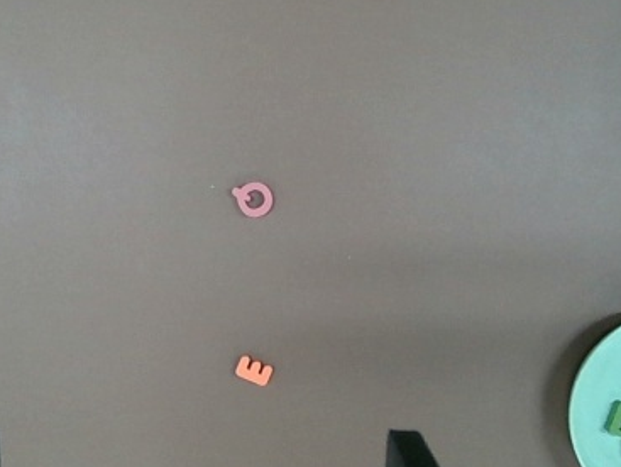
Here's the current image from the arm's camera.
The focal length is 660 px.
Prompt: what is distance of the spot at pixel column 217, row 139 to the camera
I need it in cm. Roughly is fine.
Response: 62

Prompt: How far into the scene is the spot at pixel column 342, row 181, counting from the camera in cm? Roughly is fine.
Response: 64

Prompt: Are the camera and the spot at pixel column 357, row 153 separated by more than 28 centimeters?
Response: Yep.

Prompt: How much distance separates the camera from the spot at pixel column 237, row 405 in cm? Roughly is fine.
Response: 64

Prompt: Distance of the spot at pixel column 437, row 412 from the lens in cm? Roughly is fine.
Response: 66

